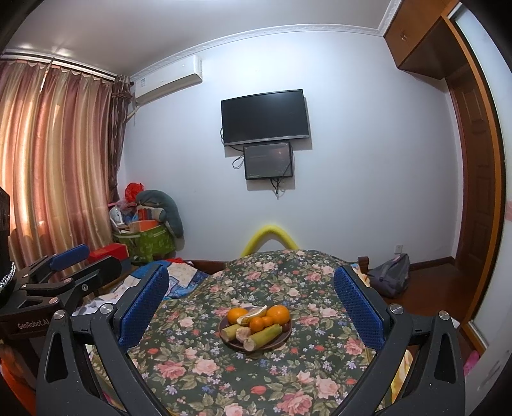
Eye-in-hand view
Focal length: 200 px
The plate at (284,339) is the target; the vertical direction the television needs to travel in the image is down.
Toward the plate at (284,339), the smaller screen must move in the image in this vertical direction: down.
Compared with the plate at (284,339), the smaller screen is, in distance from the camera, farther.
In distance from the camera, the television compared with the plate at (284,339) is farther.
